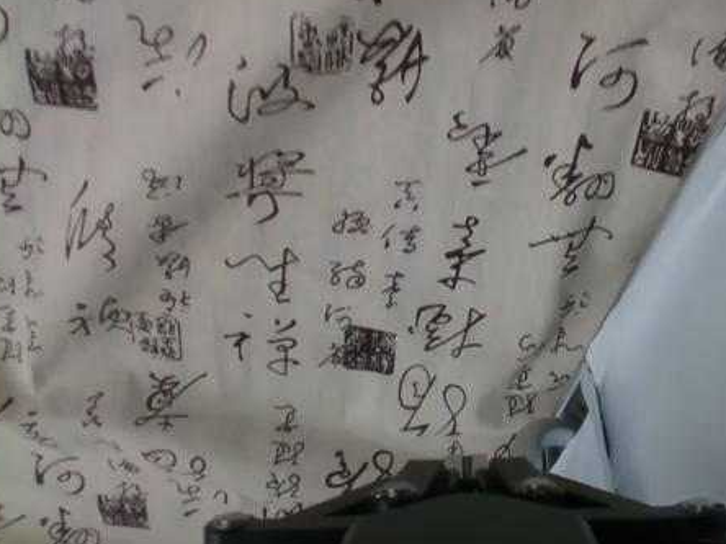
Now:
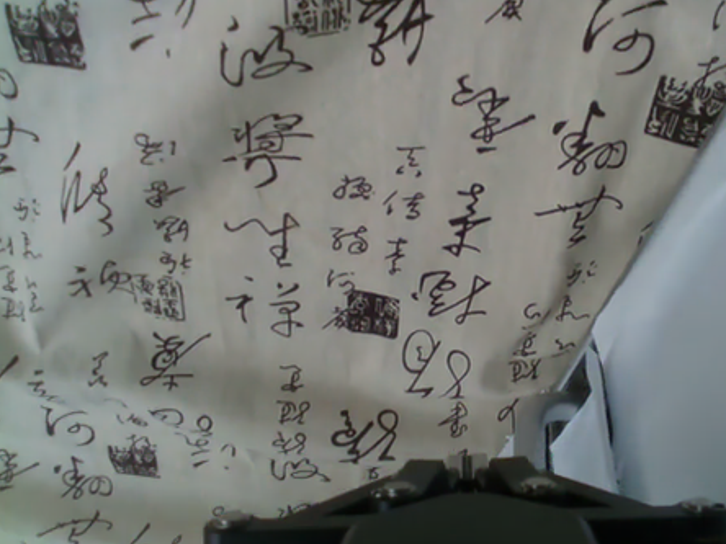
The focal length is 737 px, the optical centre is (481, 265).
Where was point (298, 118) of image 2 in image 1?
[300, 154]
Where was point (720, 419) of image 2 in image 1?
[714, 415]
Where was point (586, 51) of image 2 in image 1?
[573, 88]
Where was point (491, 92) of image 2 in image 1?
[485, 127]
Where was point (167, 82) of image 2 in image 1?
[176, 120]
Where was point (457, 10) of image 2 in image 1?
[452, 51]
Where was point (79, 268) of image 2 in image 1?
[80, 305]
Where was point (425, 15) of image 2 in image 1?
[423, 56]
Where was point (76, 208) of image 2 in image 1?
[80, 244]
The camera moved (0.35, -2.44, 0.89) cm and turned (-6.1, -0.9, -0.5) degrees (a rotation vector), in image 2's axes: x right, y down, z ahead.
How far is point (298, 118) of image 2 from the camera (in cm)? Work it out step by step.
Same point in image 1: (300, 154)
Lens distortion: small
Without the rotation = (300, 154) rotated by (6.1, 0.9, 0.5) degrees = (310, 71)
Parallax in y = 71 - 118 = -47 px
Pixels from centre = 71 - 265 = -194 px
Depth = (focal length * move down - pixels from centre * move ahead) / parallax = (737 * (-2.44) - (-194) * 0.89) / (-47) = (-1798.28 - (-172.66)) / (-47) = -1625.62 / (-47) = 34.6 cm
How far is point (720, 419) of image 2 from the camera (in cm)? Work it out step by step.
Same point in image 1: (714, 415)
Lens distortion: small
Without the rotation = (714, 415) rotated by (6.1, 0.9, 0.5) degrees = (722, 337)
Parallax in y = 337 - 419 = -82 px
Pixels from centre = 337 - 265 = 72 px
Depth = (focal length * move down - pixels from centre * move ahead) / parallax = (737 * (-2.44) - 72 * 0.89) / (-82) = (-1798.28 - 64.08) / (-82) = -1862.36 / (-82) = 22.7 cm
